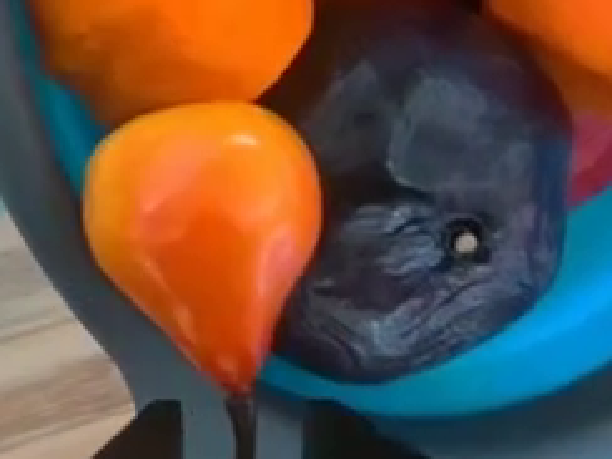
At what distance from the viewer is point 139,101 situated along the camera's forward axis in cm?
11.3

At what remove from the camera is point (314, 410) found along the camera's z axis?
10.3 centimetres

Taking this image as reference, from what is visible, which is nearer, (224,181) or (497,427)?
(224,181)

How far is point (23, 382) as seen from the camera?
0.34 metres

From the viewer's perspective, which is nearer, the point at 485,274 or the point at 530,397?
the point at 485,274

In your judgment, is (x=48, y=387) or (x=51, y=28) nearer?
(x=51, y=28)

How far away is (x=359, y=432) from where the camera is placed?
3.66 inches

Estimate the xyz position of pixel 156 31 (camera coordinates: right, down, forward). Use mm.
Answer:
(-20, -26, 108)

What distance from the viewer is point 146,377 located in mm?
122

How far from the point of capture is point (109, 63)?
110 mm

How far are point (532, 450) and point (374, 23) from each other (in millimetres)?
87

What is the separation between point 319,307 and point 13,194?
0.164 feet

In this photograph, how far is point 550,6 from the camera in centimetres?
13.7

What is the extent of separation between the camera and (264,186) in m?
0.10

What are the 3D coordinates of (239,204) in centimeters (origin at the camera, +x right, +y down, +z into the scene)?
(-0.9, -0.3, 10.1)

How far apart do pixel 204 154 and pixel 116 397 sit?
281 millimetres

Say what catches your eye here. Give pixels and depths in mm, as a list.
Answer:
- orange pear [201,232]: 101 mm
